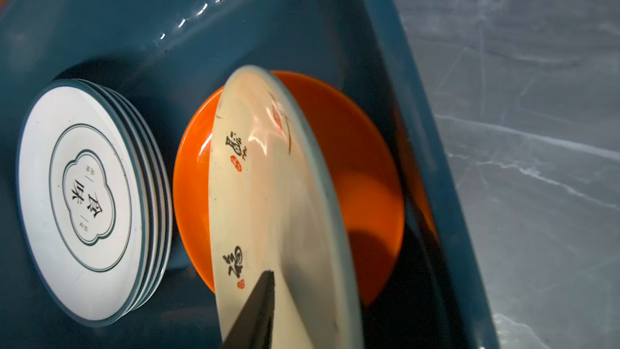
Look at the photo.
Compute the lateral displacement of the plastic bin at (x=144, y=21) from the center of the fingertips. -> 113 millimeters left
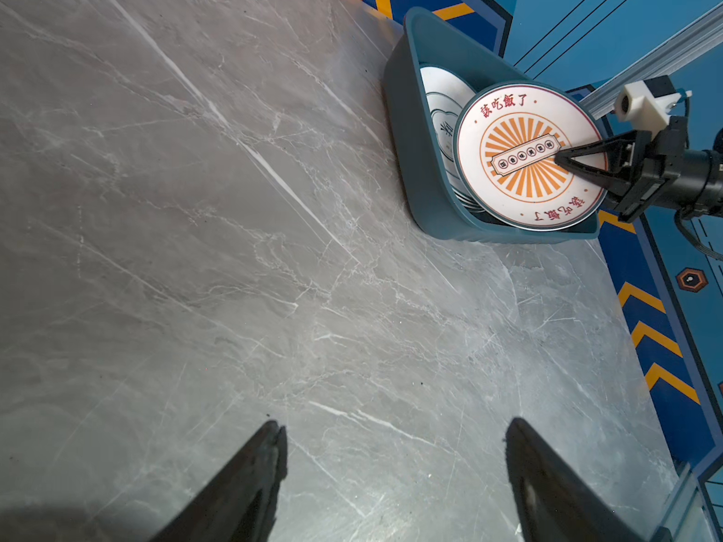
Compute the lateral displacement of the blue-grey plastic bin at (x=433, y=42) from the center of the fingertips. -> 50 millimeters right
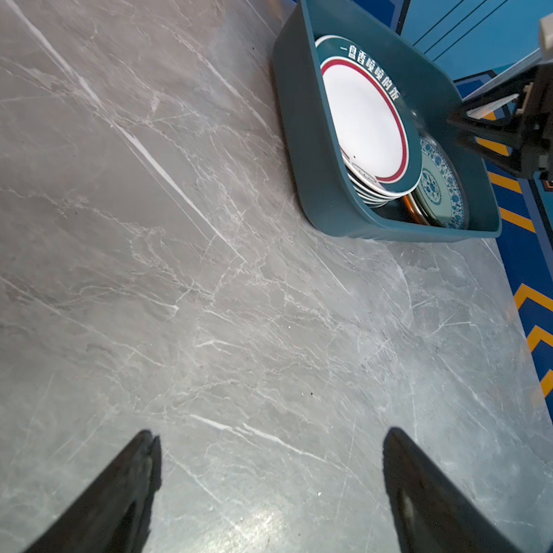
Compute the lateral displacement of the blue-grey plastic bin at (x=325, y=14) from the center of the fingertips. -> 64 millimeters right
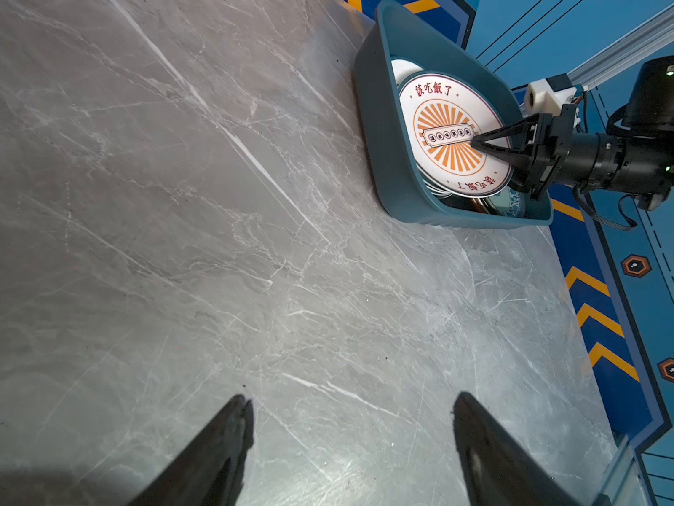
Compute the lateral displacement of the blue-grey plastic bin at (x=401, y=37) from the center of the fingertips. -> 67 millimeters right
